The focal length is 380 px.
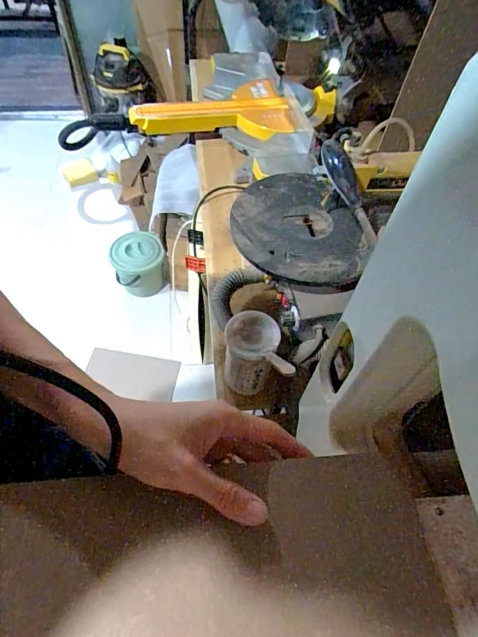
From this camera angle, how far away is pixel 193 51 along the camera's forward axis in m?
1.38

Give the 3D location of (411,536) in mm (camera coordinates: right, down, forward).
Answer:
(115, 145, 256)

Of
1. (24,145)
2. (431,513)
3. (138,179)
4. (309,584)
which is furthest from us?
(24,145)

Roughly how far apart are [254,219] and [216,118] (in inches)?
17.68

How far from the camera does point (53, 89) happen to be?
200.6cm

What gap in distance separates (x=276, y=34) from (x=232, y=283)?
2.028 ft

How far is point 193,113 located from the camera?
90.3 cm

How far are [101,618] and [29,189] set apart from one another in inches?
83.73

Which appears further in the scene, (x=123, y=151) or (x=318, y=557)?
(x=123, y=151)

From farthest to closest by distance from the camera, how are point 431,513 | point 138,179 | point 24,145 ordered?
point 24,145, point 138,179, point 431,513

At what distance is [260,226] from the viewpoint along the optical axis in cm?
59.1

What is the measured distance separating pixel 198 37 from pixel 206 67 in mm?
239

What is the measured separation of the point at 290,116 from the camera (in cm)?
92.4

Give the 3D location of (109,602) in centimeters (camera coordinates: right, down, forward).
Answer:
(-7.6, 16.6, 22.4)

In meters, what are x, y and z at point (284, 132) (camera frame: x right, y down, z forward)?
(0.103, -0.424, 0.878)

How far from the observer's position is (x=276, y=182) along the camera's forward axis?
0.64 meters

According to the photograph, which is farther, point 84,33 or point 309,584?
point 84,33

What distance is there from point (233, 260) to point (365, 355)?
550 millimetres

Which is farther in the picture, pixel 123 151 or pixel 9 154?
pixel 9 154

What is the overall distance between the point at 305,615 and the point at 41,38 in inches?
101.29

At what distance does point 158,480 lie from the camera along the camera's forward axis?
24.1cm

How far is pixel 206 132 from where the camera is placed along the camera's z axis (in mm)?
934

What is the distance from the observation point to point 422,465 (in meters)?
0.27
